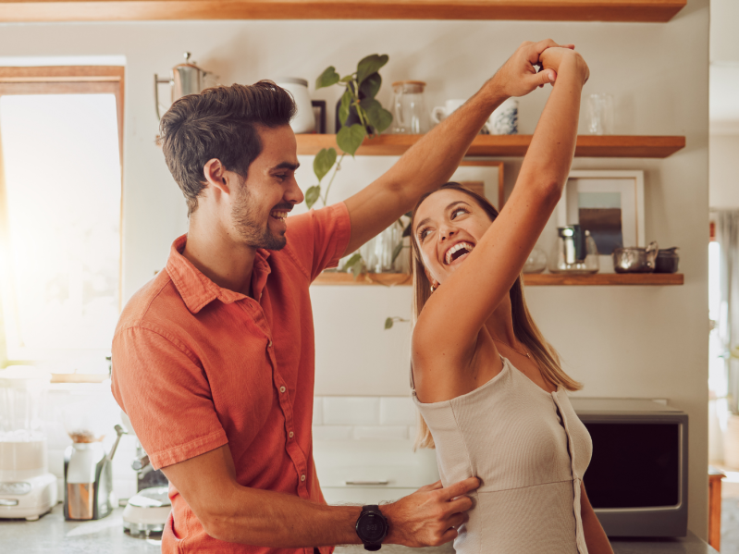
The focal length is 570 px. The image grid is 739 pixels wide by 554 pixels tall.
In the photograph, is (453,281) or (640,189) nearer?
(453,281)

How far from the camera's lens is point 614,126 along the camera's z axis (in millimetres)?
2202

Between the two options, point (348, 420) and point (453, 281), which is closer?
point (453, 281)

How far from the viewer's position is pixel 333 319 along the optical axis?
2.25 meters

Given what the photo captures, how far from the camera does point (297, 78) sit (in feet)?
6.96

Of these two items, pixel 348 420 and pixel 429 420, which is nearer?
pixel 429 420

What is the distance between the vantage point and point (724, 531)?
380 centimetres

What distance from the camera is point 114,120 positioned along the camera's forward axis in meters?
2.45

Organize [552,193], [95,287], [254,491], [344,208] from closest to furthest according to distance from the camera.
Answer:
[552,193] < [254,491] < [344,208] < [95,287]

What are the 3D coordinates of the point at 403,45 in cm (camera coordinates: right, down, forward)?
(13, -91, 223)

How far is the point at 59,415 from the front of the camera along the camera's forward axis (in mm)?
2275

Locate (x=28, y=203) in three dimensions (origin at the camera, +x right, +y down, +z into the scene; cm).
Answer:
(-152, -33, 253)

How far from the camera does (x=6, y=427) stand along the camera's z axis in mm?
2215

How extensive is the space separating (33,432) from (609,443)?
2.06 metres

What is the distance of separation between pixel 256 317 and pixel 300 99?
126 centimetres

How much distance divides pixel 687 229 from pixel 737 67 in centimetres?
180

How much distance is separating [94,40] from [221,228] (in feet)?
5.74

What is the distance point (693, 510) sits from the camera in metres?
2.16

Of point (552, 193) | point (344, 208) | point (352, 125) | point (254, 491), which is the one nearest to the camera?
point (552, 193)

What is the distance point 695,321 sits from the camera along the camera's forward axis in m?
2.18

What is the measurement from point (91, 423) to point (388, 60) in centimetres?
173

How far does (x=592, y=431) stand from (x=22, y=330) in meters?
2.40

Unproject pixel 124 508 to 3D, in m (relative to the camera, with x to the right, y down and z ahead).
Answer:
(-0.92, 0.87, 2.13)
